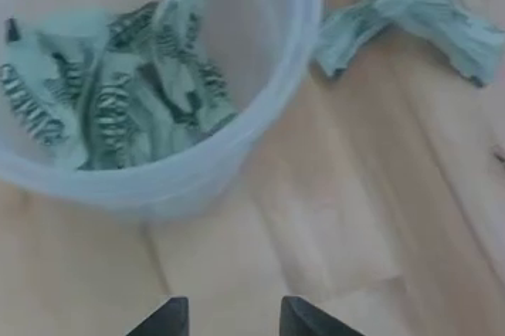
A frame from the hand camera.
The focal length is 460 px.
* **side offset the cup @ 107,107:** 1.5 inches to the left
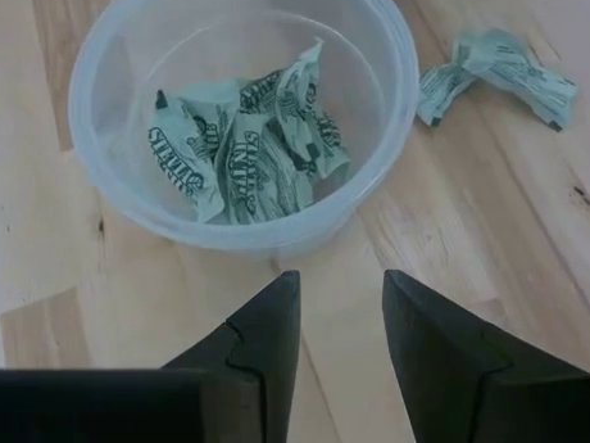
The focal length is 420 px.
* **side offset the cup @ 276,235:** 0.7 inches to the left
